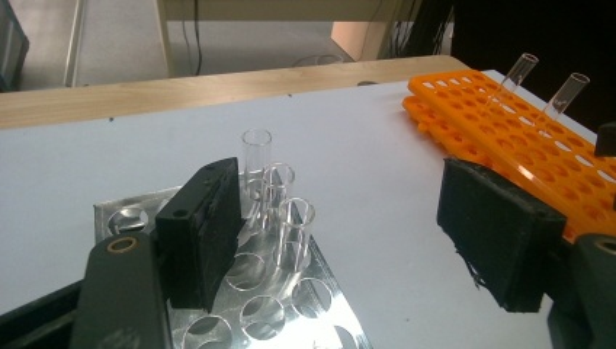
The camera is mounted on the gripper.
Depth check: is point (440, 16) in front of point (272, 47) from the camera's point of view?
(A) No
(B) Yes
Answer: B
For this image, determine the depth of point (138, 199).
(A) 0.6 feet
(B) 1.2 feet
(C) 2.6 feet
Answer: A
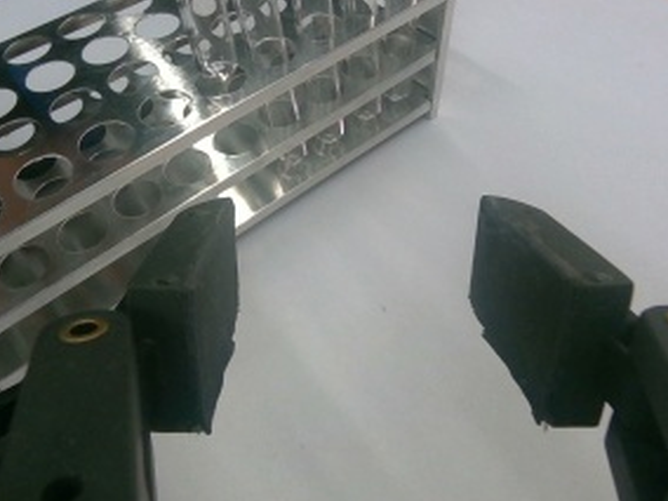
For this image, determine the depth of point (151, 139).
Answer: 0.6 feet
